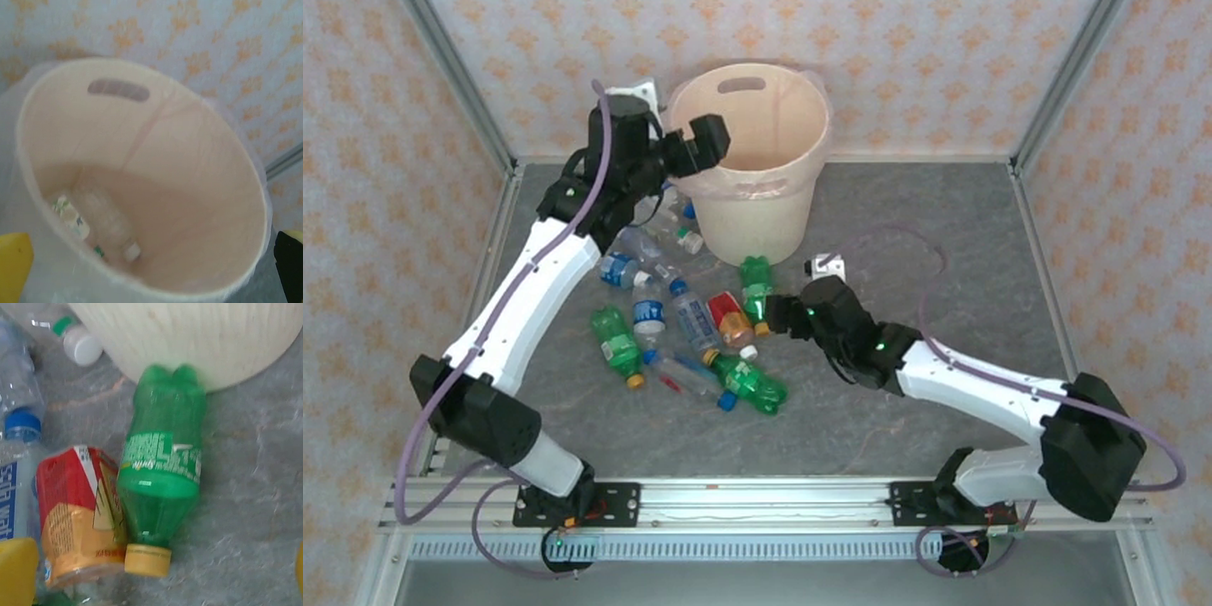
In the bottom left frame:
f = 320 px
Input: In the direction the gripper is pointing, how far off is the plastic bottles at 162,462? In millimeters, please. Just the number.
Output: 115
